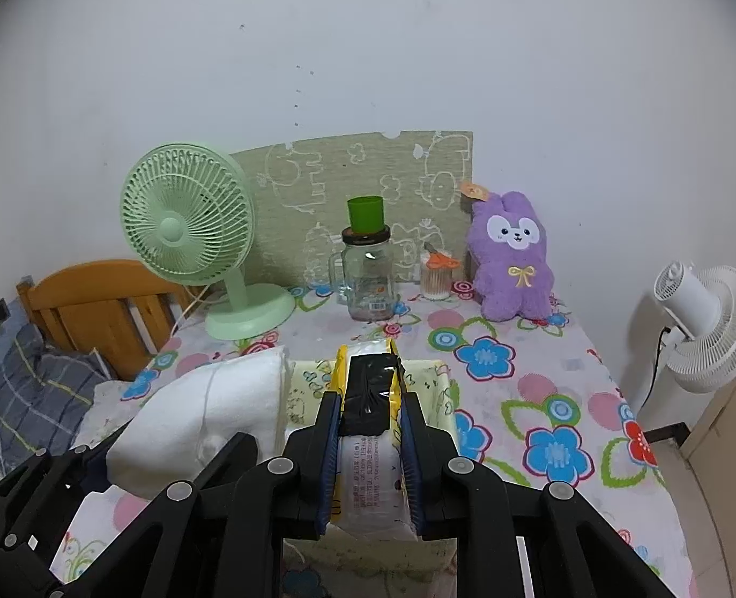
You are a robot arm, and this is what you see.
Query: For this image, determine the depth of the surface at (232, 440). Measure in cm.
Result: about 11.4 cm
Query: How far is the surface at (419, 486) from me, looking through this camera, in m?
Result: about 0.069 m
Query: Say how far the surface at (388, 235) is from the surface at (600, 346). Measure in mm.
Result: about 616 mm
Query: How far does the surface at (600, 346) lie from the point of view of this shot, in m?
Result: about 0.665 m
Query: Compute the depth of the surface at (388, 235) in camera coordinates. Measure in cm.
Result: about 46.8 cm
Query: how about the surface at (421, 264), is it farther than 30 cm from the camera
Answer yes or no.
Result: yes
